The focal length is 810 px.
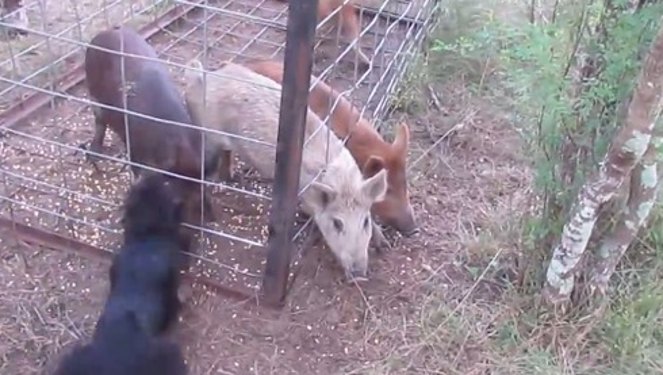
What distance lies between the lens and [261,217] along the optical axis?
377 centimetres

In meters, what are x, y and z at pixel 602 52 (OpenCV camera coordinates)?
(0.91, -0.45, 2.68)

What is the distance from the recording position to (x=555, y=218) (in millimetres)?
3088

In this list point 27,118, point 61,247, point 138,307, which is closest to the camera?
point 138,307

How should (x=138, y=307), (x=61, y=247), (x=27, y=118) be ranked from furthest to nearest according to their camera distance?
(x=27, y=118)
(x=61, y=247)
(x=138, y=307)

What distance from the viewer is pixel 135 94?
3.59 meters

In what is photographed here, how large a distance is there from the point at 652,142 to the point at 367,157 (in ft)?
4.59

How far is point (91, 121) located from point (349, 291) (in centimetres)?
183

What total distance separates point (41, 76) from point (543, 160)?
294 centimetres

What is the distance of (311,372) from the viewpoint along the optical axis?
3.00 meters

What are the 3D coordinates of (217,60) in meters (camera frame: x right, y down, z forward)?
(-0.70, -0.78, 5.01)

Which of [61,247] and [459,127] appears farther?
[459,127]

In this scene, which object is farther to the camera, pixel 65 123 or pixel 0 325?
pixel 65 123

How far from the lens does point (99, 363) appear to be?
2489 mm

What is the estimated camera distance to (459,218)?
383 cm

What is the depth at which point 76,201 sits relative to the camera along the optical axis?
370 centimetres

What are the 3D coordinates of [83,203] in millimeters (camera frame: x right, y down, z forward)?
(-1127, 74, 3693)

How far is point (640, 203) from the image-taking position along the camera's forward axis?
9.46 feet

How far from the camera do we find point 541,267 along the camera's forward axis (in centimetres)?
314

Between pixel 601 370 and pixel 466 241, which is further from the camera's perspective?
pixel 466 241

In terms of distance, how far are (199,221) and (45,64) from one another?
5.91 ft

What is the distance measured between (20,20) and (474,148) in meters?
2.84

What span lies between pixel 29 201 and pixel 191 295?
97 centimetres
